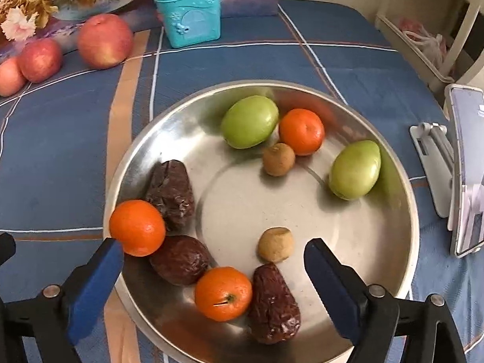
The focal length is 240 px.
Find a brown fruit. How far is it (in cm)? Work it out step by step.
Pixel: (277, 158)
Edge pixels: (263, 168), (293, 151)
Apparent size = √((293 − 263)² + (168 − 151)²) = 34 px
Actual size ≈ 2.7 cm
Distance from the camera = focal length × actual size ÷ apparent size = 240 × 2.7 ÷ 34 = 19.1 cm
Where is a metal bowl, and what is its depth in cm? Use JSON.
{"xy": [372, 233], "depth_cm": 16.0}
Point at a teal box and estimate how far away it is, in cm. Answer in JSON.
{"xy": [189, 10], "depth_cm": 24.3}
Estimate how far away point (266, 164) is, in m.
0.189
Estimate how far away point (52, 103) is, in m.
0.261
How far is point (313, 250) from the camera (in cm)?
9.5
